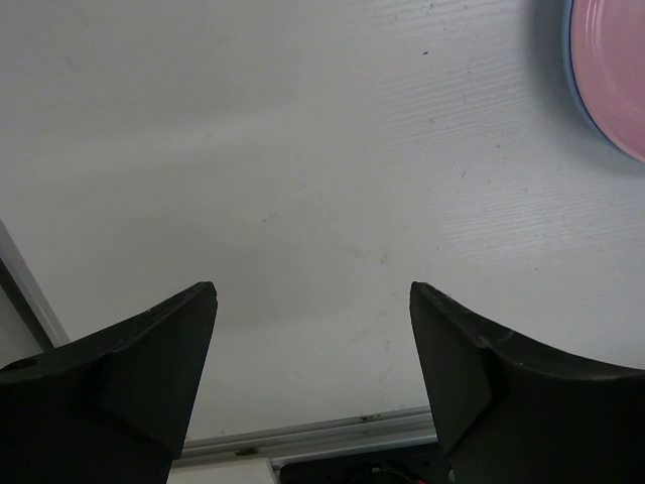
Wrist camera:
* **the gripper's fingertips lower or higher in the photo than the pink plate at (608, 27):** lower
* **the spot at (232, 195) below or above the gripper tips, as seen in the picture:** above
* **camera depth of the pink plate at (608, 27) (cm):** 23
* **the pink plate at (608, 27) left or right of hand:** right
